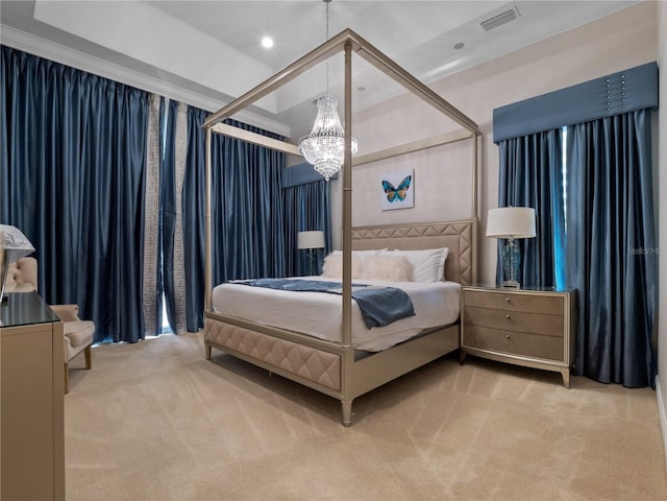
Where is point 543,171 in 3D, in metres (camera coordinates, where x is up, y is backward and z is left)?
(0.71, -3.21, -1.89)

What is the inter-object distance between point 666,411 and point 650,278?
3.73ft

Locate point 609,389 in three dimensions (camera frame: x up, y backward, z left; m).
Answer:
(-1.03, -2.65, -2.05)

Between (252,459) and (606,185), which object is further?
(606,185)

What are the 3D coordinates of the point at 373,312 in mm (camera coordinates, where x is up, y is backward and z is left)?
(-404, -2328, -262)

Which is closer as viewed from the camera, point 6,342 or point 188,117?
point 6,342

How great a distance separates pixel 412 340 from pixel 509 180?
1884mm

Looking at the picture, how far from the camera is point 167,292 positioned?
14.4ft

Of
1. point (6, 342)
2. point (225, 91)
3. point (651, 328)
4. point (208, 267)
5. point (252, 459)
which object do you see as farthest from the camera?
point (225, 91)

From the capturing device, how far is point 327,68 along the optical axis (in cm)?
434

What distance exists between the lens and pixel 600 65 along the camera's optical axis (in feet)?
9.91

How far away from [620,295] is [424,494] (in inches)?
92.5

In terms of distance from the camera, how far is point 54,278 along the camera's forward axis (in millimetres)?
3514

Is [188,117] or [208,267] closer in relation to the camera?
[208,267]

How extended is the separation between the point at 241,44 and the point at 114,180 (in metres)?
2.13

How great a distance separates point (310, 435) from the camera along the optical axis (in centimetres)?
199

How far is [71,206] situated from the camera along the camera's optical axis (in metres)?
3.58

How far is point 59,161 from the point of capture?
357 centimetres

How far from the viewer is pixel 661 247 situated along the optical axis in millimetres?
2379

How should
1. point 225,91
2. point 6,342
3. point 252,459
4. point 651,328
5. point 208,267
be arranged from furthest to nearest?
point 225,91 > point 208,267 > point 651,328 > point 252,459 > point 6,342

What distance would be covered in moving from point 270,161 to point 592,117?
13.5 ft

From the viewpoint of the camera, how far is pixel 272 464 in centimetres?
171

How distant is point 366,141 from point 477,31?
1797 mm
